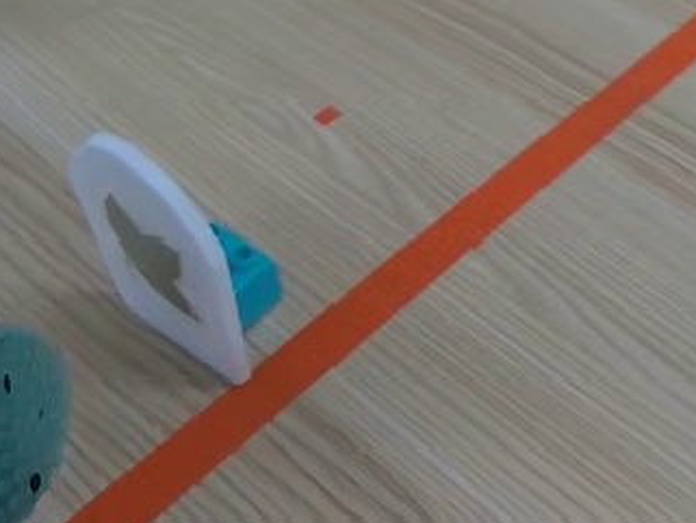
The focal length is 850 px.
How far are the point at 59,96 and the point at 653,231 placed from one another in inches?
10.16

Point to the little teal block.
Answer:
(239, 278)

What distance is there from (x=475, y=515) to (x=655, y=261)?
121 mm

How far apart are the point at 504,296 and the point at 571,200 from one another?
54mm

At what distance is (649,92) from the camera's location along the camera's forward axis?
363mm

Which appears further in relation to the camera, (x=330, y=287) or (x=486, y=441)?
(x=330, y=287)

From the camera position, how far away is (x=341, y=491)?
26.7 cm

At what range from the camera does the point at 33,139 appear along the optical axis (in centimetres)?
38.0

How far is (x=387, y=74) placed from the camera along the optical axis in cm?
38.5

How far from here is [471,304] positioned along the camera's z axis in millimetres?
305

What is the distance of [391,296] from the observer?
1.022ft

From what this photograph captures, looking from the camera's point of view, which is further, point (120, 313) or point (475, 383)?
point (120, 313)

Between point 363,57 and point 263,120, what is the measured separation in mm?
56

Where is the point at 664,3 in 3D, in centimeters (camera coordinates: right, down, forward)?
(15.1, -12.4, 39.8)

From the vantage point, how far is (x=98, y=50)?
0.41 metres

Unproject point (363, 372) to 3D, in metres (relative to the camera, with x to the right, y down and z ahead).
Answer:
(0.006, 0.038, 0.294)

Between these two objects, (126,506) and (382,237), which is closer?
(126,506)

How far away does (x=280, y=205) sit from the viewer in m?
0.34
